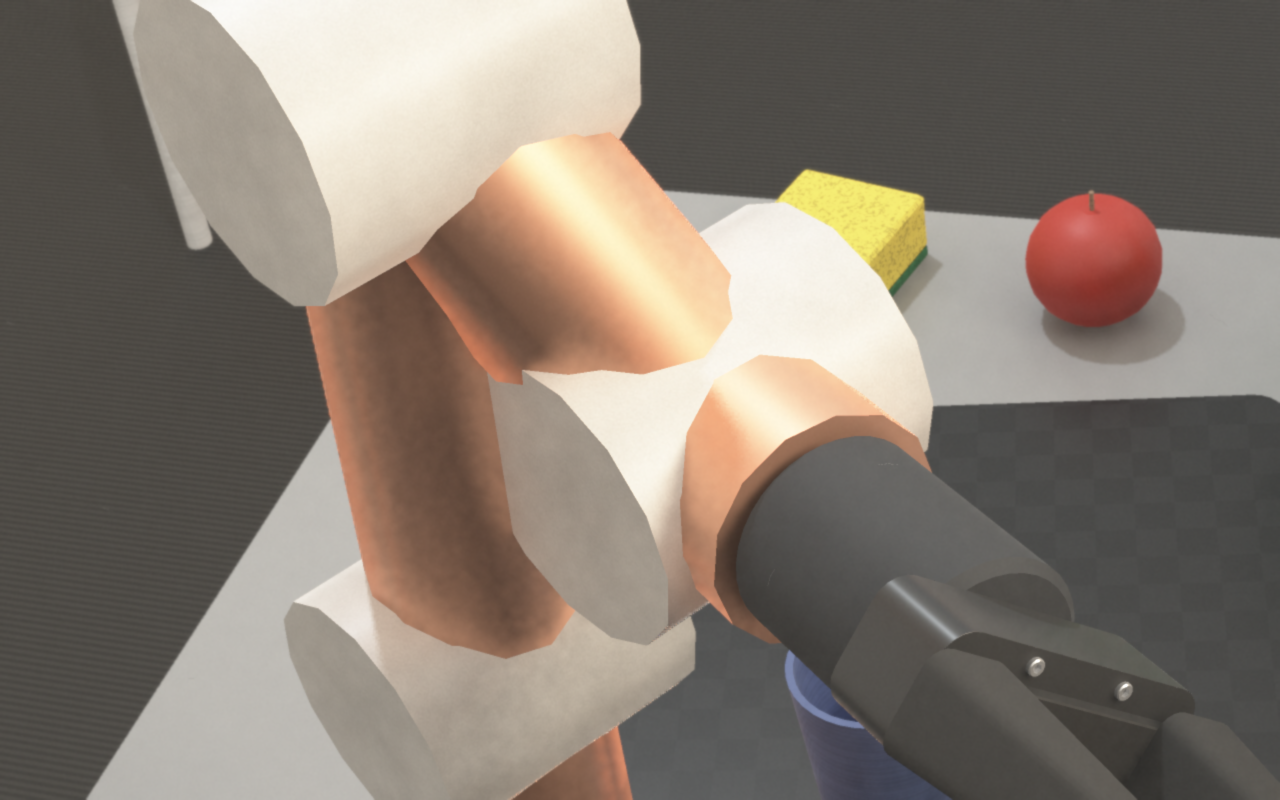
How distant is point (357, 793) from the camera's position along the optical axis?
3.575ft

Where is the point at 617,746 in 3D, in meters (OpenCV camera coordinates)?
(-0.008, 0.121, 0.892)

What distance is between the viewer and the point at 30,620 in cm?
240.1

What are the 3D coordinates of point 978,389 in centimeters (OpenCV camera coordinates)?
(16.4, -0.5, 124.1)

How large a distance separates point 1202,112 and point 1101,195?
5.226 ft

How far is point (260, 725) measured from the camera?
113.0cm

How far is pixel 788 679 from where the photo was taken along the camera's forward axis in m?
0.96

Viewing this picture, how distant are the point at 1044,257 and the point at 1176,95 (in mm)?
1648

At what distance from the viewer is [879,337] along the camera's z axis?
74.0 cm

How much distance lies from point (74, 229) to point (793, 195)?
5.746 ft

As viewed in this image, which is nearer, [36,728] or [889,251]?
[889,251]

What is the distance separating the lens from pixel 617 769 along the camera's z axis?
35.12 inches

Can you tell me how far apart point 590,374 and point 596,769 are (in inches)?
8.27

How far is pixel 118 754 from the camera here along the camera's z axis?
1.13 metres

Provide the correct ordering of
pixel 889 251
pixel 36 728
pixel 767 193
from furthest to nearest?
pixel 767 193 > pixel 36 728 > pixel 889 251

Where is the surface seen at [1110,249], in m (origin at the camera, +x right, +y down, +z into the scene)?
(0.225, -0.072, 1.225)

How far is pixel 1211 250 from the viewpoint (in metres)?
1.30

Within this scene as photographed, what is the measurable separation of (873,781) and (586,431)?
0.30 m

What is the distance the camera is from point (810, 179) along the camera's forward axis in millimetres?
1335

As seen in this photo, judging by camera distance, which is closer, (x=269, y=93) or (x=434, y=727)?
(x=269, y=93)

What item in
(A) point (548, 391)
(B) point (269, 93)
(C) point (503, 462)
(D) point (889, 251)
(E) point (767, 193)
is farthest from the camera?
(E) point (767, 193)

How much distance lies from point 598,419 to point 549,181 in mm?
67

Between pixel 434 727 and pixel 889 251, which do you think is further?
pixel 889 251
